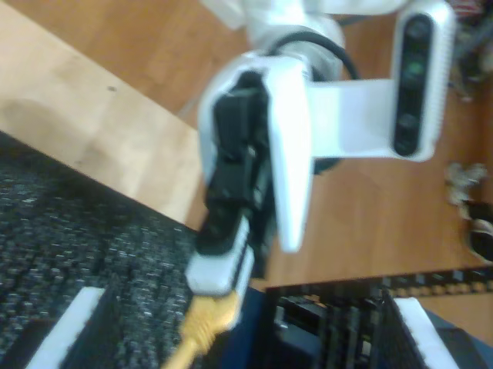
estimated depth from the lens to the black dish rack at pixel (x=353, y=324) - 22 in.
